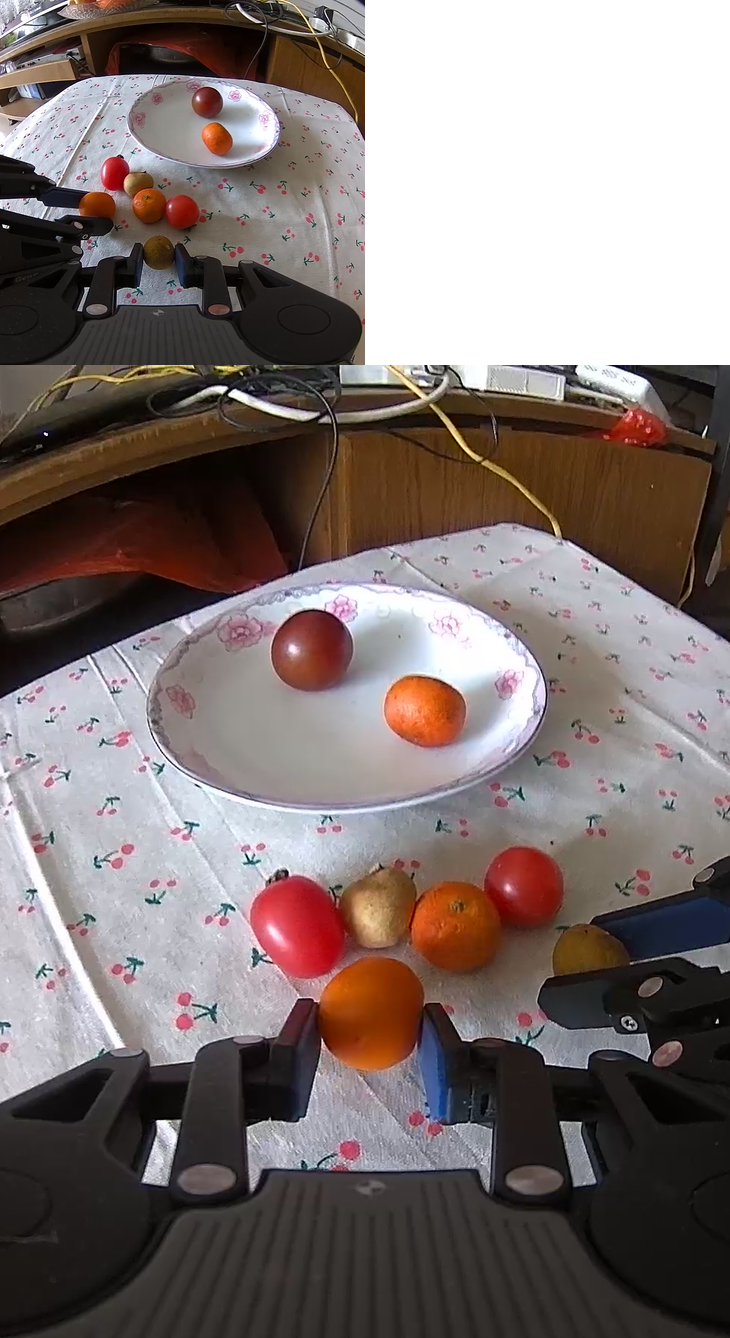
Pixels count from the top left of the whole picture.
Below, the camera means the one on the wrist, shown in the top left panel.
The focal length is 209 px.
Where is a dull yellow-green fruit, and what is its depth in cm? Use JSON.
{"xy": [159, 252], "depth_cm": 13.4}
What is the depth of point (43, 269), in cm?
8.8
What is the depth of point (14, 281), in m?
0.075
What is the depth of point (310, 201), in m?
0.182
